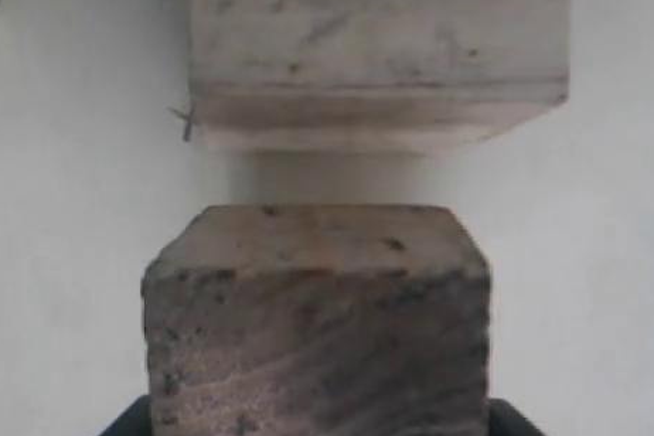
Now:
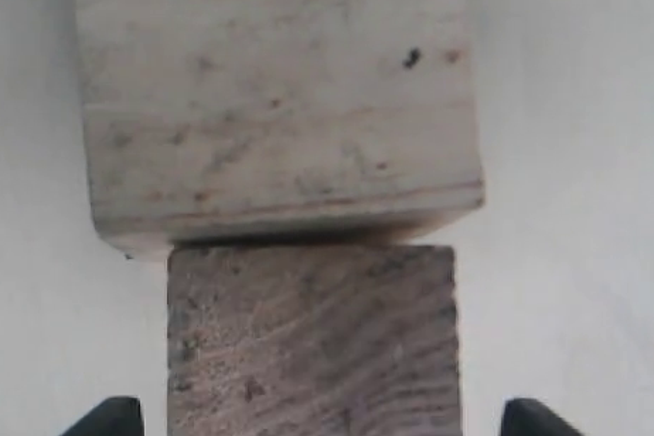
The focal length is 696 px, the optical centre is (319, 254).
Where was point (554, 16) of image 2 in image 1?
out of view
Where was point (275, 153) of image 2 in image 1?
[370, 30]
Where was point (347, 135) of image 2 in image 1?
[442, 18]
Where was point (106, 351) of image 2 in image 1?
[163, 226]
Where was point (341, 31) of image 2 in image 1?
out of view
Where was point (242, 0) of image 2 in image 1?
out of view
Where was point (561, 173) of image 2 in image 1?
[619, 92]
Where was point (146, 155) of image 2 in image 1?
[246, 20]
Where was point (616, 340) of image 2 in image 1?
[650, 260]
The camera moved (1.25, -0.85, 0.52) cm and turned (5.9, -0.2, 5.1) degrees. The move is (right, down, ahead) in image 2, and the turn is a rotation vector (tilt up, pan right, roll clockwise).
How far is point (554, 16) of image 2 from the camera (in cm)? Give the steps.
In image 1: out of view, so can't triangulate
Depth by eye: about 17.7 cm
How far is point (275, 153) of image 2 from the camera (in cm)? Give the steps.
In image 1: (370, 30)
Lens distortion: small
Without the rotation = (370, 30) rotated by (-5.9, 0.2, -5.1) degrees = (355, 103)
Disparity in x = 355 - 275 = 80 px
Pixels from centre = 355 - 319 = 36 px
Depth = (focal length * move right - pixels from centre * move ahead) / disparity = (696 * 1.25 - 36 * 0.52) / 80 = (870 - 18.72) / 80 = 851.28 / 80 = 10.6 cm
